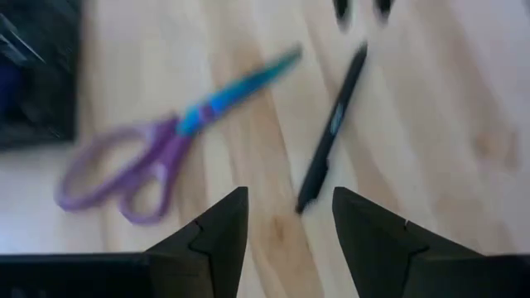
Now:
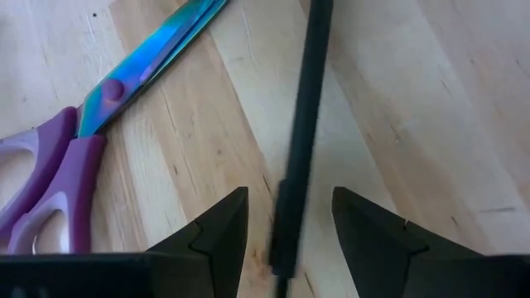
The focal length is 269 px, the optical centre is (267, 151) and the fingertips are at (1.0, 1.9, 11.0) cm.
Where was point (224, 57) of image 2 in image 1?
[277, 104]
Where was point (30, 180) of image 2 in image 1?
[141, 154]
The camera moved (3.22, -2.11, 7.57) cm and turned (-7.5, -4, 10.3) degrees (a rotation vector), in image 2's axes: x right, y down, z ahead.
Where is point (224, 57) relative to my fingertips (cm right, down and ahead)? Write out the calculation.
In image 1: (277, 104)
Lens distortion: small
Corrected for the turn = (277, 104) rotated by (7.5, 4, -10.3) degrees = (284, 64)
Parallax in x = 284 - 224 = 60 px
Pixels from centre = 284 - 267 = 17 px
Depth = (focal length × move right - pixels from centre × move ahead) / parallax = (269 × 3.22 - 17 × 7.57) / 60 = (866.18 - 128.69) / 60 = 737.49 / 60 = 12.3 cm
Right of the camera = (x - centre x) × depth / focal length = (224 - 267) × 12.3 / 269 = -2.0 cm
Down from the camera = (y - centre y) × depth / focal length = (57 - 151) × 12.3 / 269 = -4.3 cm
Offset = (right, down, depth) - fingertips = (-2.0, -4.3, 12.3) - (1.0, 1.9, 11.0) = (-3.0, -6.2, 1.3) cm
Would the fingertips close on that exact spot? no
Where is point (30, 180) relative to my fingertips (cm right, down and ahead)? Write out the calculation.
In image 1: (141, 154)
Lens distortion: small
Corrected for the turn = (141, 154) rotated by (7.5, 4, -10.3) degrees = (162, 140)
Parallax in x = 162 - 30 = 132 px
Pixels from centre = 162 - 267 = -105 px
Depth = (focal length × move right - pixels from centre × move ahead) / parallax = (269 × 3.22 - (-105) × 7.57) / 132 = (866.18 - (-794.85)) / 132 = 1661.03 / 132 = 12.6 cm
Right of the camera ≈ -11.3 cm
Down from the camera ≈ 1.4 cm
Offset = (right, down, depth) - fingertips = (-11.3, 1.4, 12.6) - (1.0, 1.9, 11.0) = (-12.3, -0.5, 1.6) cm
Would the fingertips close on that exact spot? no
